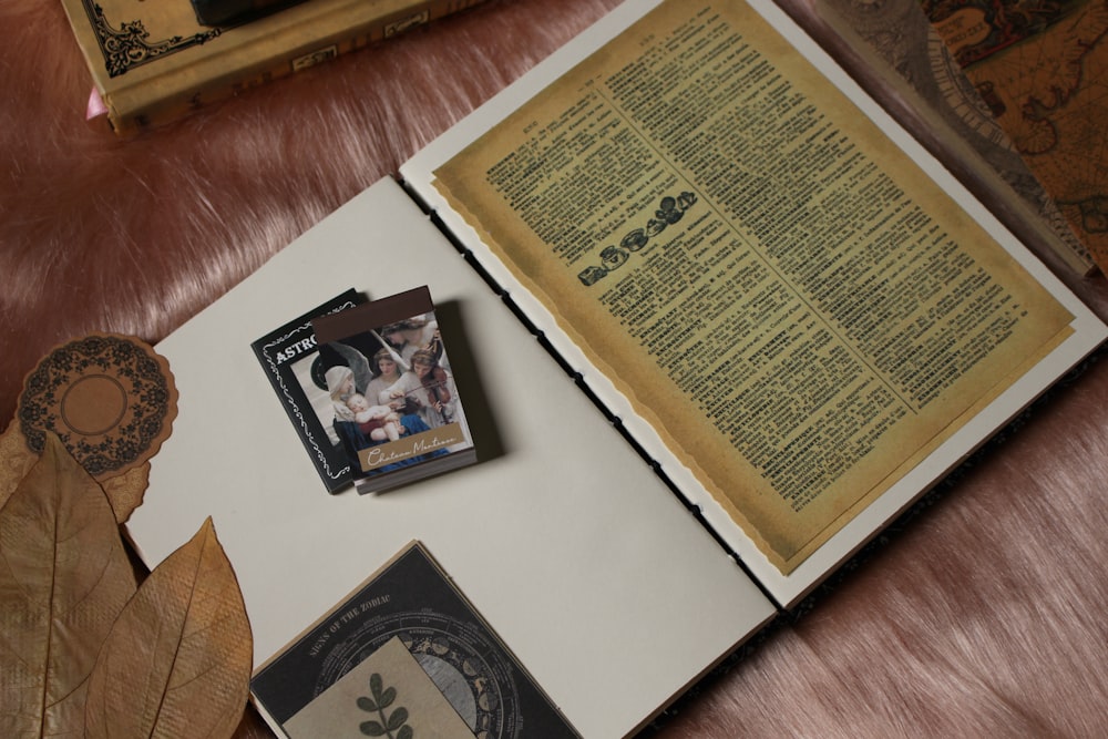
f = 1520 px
breadth of the miniature book cover near (393, 391) (millimeters): 37
the miniature book cover near (393, 391) real-world length (millimeters): 52
the miniature book cover near (393, 391) range from camera (millimeters): 435
